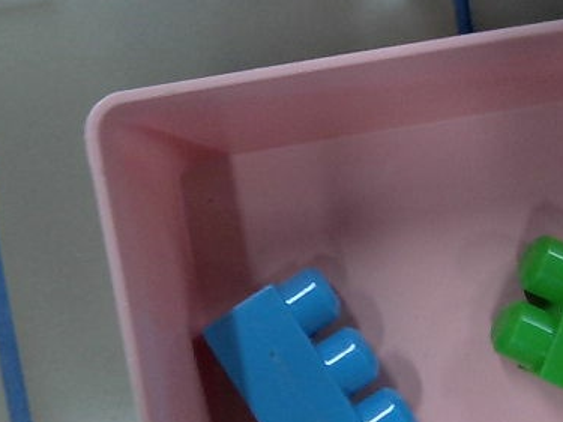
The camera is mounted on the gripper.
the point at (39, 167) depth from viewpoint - 34.7 centimetres
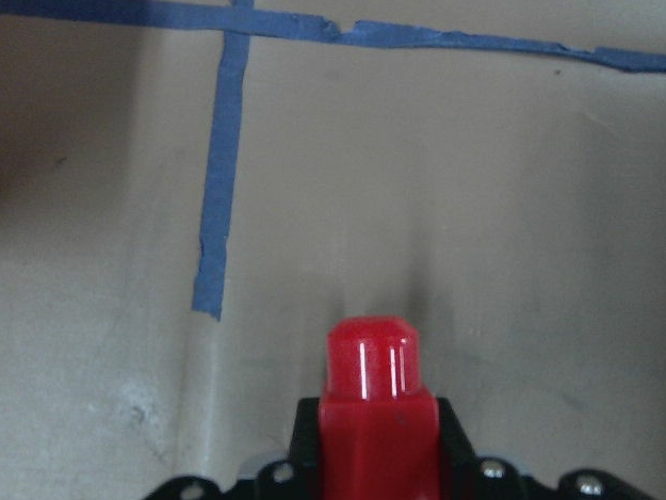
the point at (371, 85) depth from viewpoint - 18.1 centimetres
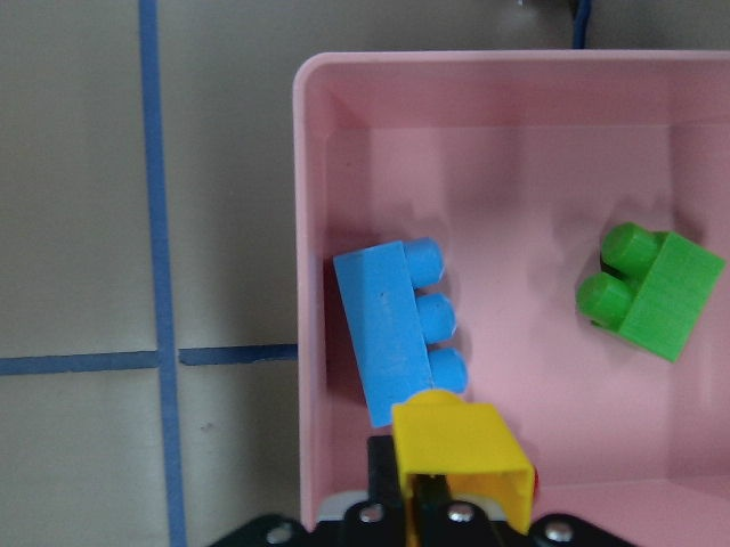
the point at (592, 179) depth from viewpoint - 31.7 centimetres
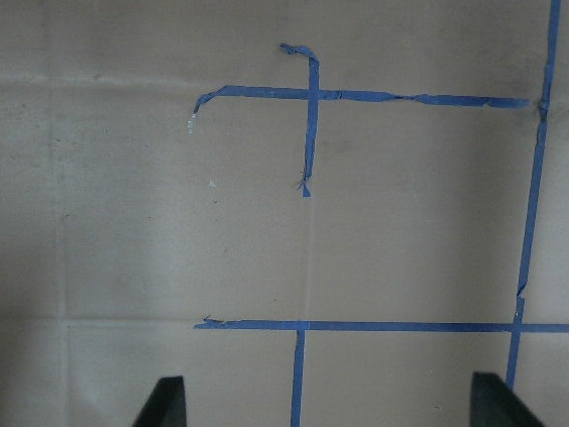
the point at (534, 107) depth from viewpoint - 47.8 centimetres
